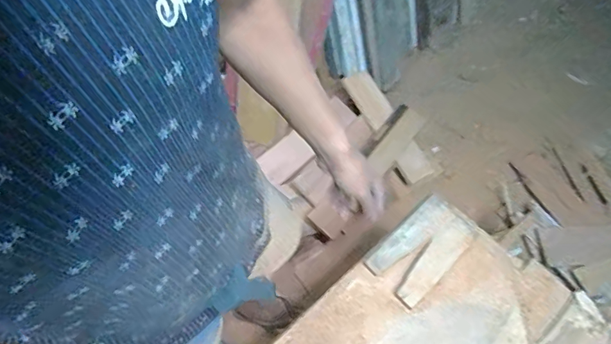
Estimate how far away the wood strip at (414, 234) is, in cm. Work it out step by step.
Edge pixels: (368, 267), (447, 202)
Physical size ~ 19.4 cm
Apparent size = sqrt((447 - 368)**2 + (267 - 202)**2) = 102 px
Focal length ~ 430 px
Distance = focal length * physical size / apparent size = 430 * 19.4 / 102 = 81.8 cm
